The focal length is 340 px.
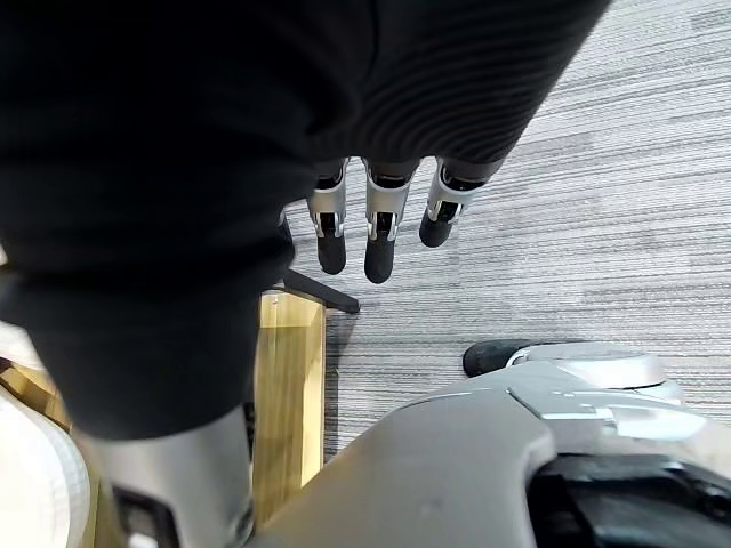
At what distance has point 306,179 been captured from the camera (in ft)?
0.20

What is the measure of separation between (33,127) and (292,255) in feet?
0.13

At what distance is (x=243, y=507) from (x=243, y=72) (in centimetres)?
7.1

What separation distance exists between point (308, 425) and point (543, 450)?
0.42m

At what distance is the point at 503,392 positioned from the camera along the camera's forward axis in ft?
0.50

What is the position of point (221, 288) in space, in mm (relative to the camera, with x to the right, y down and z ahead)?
(-20, 0, 49)

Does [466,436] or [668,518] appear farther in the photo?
[466,436]

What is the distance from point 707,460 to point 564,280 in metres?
0.43

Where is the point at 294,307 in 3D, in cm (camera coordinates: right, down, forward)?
(-9.7, 2.9, 53.0)

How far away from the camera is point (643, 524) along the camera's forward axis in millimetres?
89

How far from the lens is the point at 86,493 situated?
190 millimetres

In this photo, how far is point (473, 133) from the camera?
0.248ft

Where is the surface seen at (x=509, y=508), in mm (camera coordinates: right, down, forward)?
(41, 58, 91)

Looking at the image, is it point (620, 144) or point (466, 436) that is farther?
point (620, 144)

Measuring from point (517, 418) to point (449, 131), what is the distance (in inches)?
4.48

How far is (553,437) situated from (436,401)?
0.172 feet

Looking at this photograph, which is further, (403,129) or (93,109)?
(403,129)

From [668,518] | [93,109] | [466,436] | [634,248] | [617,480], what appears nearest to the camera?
[93,109]

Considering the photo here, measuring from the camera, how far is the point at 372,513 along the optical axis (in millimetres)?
70

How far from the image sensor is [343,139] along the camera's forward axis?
7.2 cm

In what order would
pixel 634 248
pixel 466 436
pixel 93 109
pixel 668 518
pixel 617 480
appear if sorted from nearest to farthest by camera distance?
pixel 93 109
pixel 668 518
pixel 617 480
pixel 466 436
pixel 634 248

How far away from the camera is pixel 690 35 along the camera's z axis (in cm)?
47.4

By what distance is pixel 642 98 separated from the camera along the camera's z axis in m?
0.49
